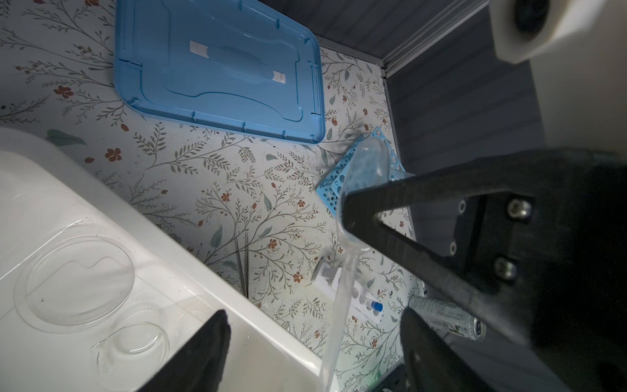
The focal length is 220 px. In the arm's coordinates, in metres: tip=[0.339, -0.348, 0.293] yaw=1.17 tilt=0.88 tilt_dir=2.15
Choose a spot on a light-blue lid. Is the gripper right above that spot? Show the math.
Light-blue lid: at (218, 63)
Spot straight below the gripper: (238, 289)
Gap right in the image ≈ -0.011 m
Gap up in the image ≈ 0.313 m
Image right, in the arm's axes = (cos(yaw), sin(yaw)) = (cos(1.17), sin(1.17)) = (0.390, 0.921)
Image up, in the arm's axes = (-sin(yaw), cos(yaw)) = (-0.921, 0.390)
Move = gap right × image right + gap up × image up = -0.011 × (0.390, 0.921) + 0.313 × (-0.921, 0.390) = (-0.293, 0.112) m
Target = tip + move = (0.339, -0.348) + (-0.293, 0.112) = (0.046, -0.236) m
Length of the move = √((-0.293)² + 0.112²) = 0.314 m
Lined up (within 0.02 m)? 0.314 ≥ 0.02, so no
